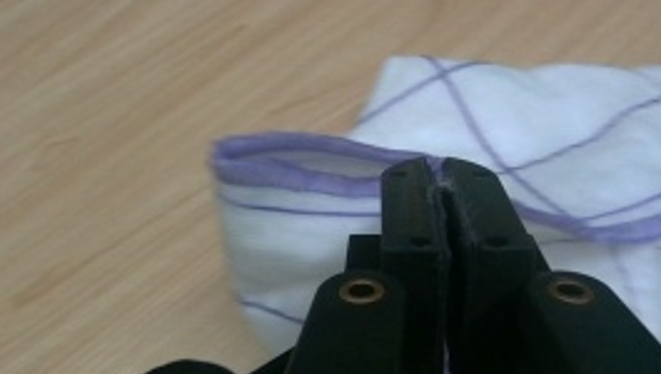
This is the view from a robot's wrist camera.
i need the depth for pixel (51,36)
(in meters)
0.292 meters.
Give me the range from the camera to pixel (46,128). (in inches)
10.0 inches.
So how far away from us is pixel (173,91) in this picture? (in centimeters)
25.2 centimeters.
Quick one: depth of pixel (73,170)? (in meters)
0.235 meters.
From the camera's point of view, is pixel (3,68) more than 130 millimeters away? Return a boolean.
True
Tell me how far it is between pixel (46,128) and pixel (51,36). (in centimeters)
6.7 centimeters.
